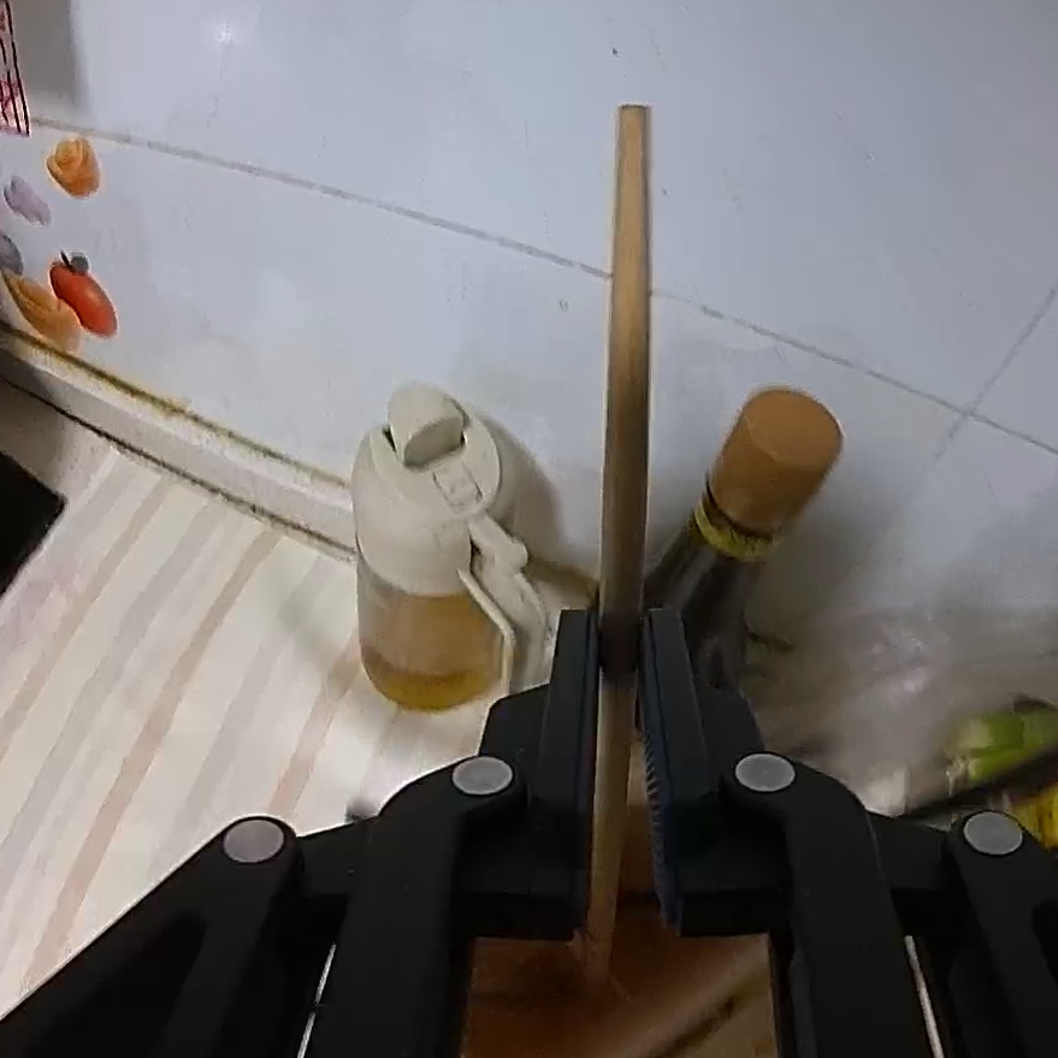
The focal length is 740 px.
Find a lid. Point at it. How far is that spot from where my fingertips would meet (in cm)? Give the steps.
Where the fingertips would meet: at (610, 627), depth ≈ 13.1 cm
Lid: at (781, 448), depth ≈ 21.1 cm
Forward = object depth − fingertip depth = 21.1 − 13.1 = 8.0 cm
Right of the fingertips ≈ 5.0 cm
Down from the fingertips ≈ -3.1 cm
Total distance = √(forward² + right² + down²) = √(8.0² + 5.0² + (-3.1)²) = 9.9 cm
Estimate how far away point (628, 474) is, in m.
0.125
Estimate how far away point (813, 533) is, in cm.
31.7
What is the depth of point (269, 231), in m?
0.282
